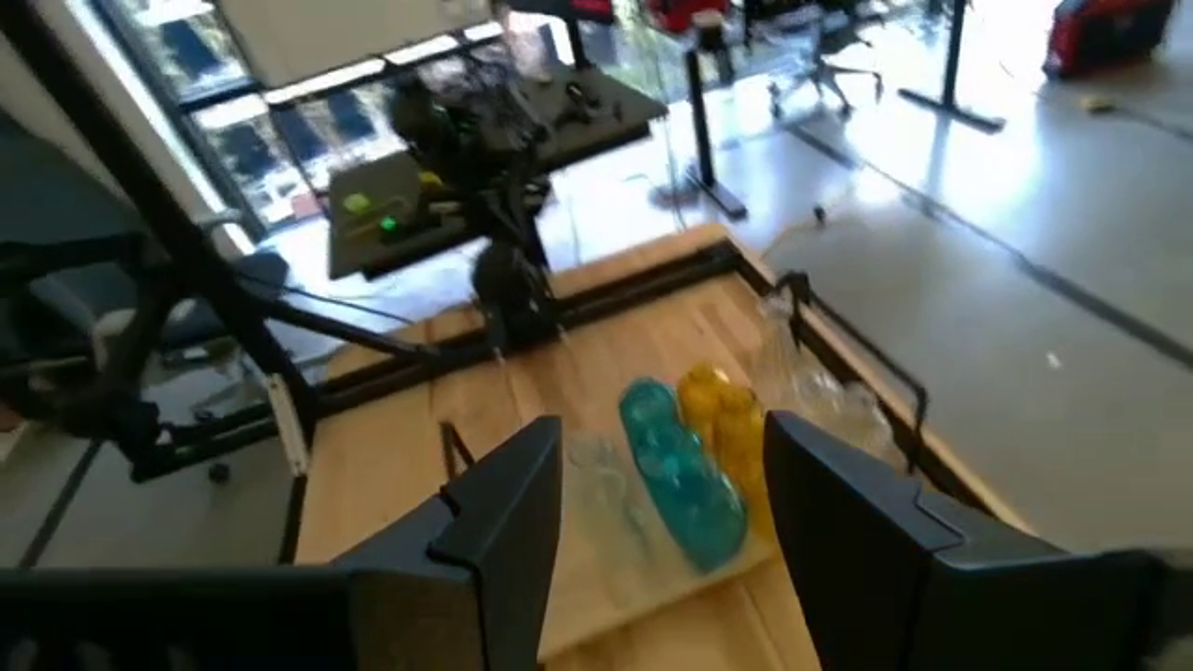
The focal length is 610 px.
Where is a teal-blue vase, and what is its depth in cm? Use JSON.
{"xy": [694, 494], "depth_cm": 50.2}
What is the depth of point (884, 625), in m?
0.067
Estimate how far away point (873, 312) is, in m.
2.113
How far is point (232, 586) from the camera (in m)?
0.035
